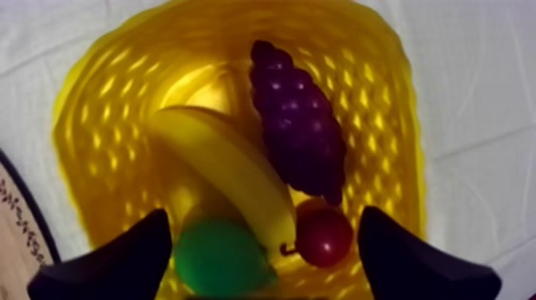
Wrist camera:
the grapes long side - 10 cm
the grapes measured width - 5 cm
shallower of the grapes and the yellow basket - the yellow basket
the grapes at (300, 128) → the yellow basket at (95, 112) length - 12 cm
